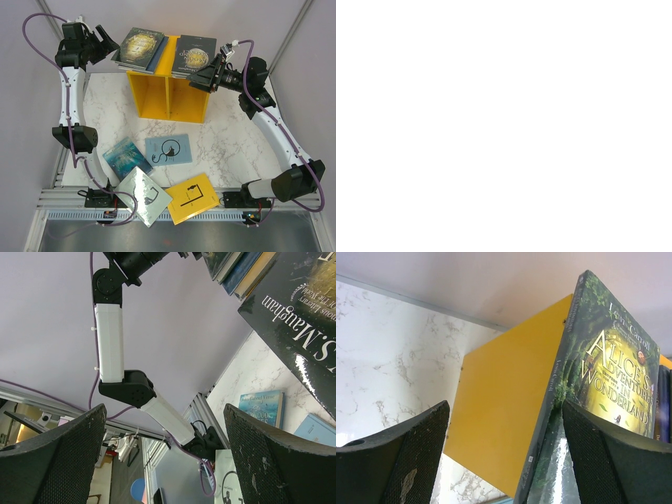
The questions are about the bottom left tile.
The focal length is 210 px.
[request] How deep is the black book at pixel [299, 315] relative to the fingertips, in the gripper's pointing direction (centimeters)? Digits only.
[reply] 2.1
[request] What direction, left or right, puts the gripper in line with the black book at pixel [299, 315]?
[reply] right
